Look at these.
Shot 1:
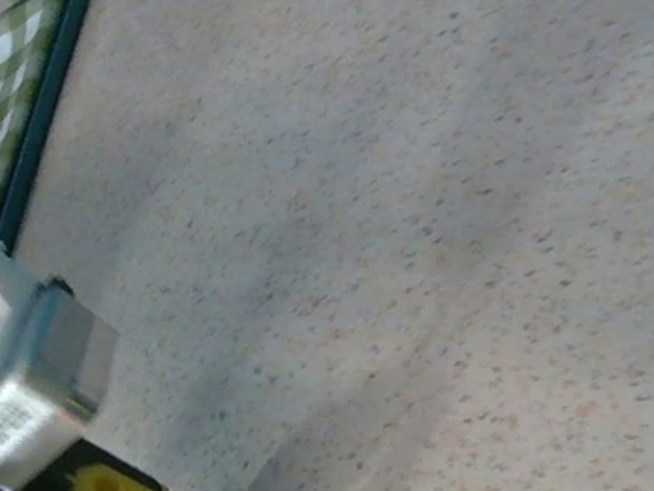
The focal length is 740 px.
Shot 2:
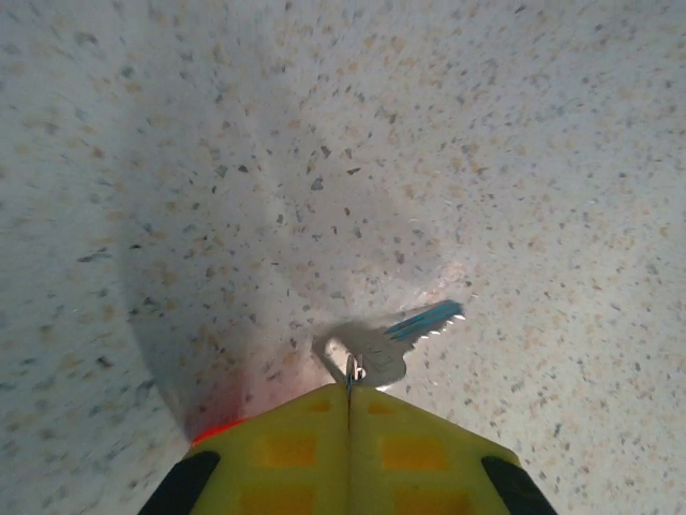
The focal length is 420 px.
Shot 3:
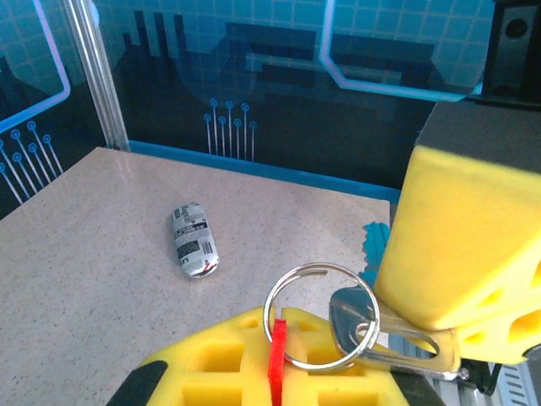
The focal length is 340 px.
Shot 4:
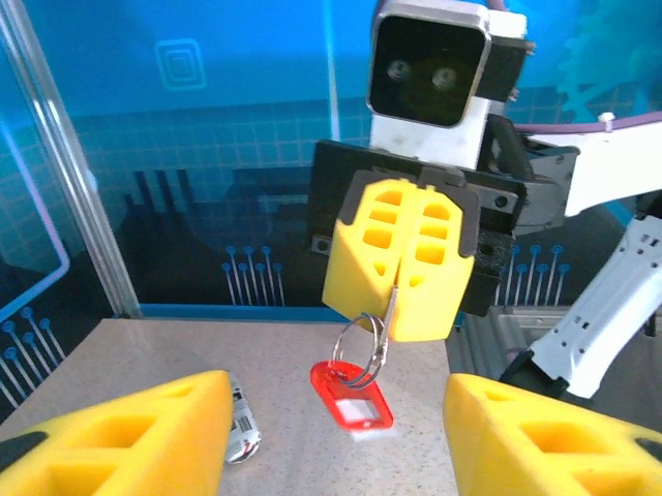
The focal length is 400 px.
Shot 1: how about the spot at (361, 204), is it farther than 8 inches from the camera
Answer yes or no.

yes

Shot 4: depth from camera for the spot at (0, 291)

approximately 25.0 inches

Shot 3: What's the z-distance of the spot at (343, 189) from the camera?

approximately 29.7 inches

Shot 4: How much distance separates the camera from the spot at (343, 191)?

approximately 7.7 inches

